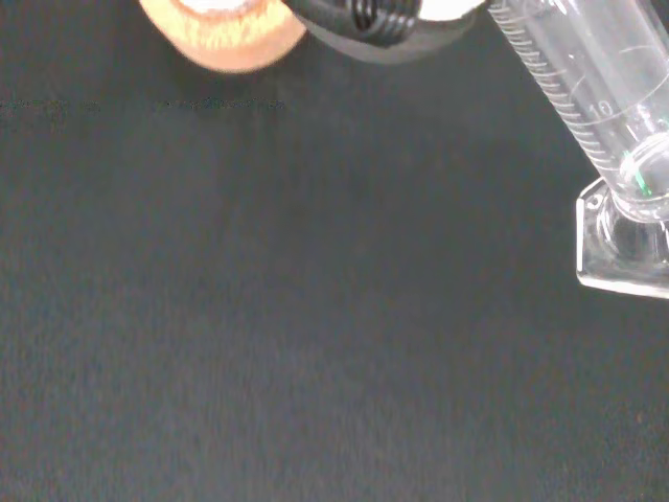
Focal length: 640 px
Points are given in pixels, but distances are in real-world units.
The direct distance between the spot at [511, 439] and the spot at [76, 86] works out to 27 centimetres.
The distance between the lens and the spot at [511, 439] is 30 centimetres.
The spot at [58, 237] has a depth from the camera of 31 centimetres.
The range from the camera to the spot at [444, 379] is 30 centimetres.
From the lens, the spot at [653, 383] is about 29 centimetres away.
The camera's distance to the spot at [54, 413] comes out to 31 centimetres.
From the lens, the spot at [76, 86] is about 31 centimetres away.
